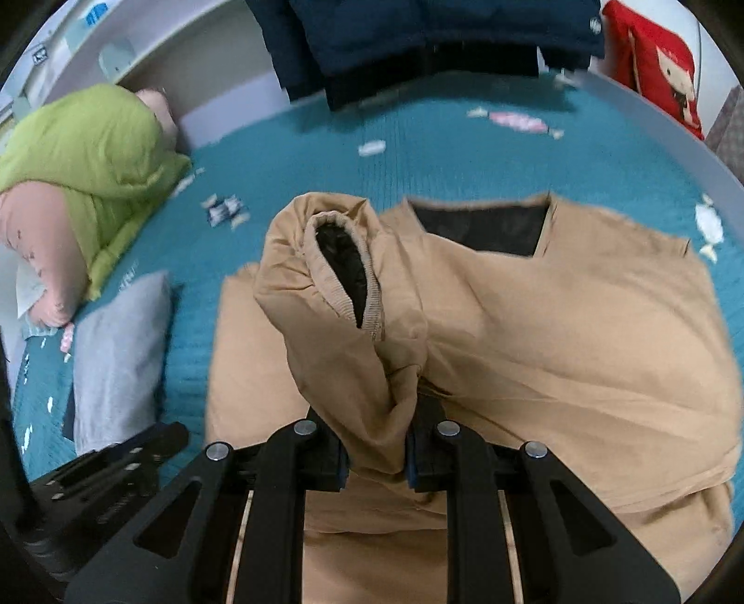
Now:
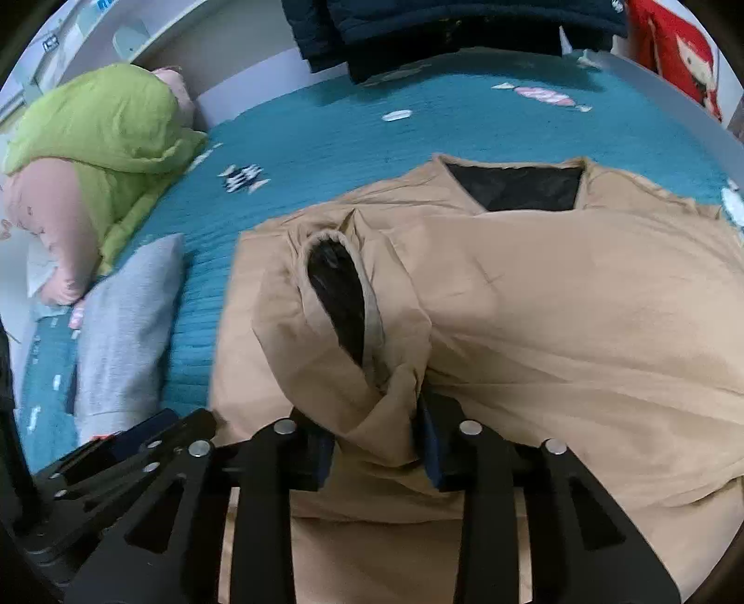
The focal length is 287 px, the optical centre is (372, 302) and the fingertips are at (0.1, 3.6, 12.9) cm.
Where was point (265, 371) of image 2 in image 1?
[259, 406]
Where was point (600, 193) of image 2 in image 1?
[563, 230]
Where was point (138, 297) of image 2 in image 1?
[131, 332]
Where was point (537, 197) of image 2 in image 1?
[501, 237]
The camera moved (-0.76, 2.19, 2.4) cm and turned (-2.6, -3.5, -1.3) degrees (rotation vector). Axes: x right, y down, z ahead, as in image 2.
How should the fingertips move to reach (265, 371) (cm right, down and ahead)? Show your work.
In image 1: (259, 406)
Lens distortion: too large to triangulate
Depth by eye ≈ 14.9 cm
Right of the camera ≈ -5.9 cm
Down from the camera ≈ 3.9 cm
Offset = (right, down, depth) - fingertips = (-5.9, 3.9, 14.9) - (0.1, 3.6, 12.9) = (-6.0, 0.3, 2.0) cm
Between the fingers? no
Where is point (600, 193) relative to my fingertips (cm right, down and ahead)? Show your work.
In image 1: (563, 230)
Lens distortion: too large to triangulate
Depth by eye ≈ 16.3 cm
Right of the camera ≈ 18.3 cm
Down from the camera ≈ -8.7 cm
Offset = (right, down, depth) - fingertips = (18.3, -8.7, 16.3) - (0.1, 3.6, 12.9) = (18.2, -12.3, 3.4) cm
Between the fingers? no
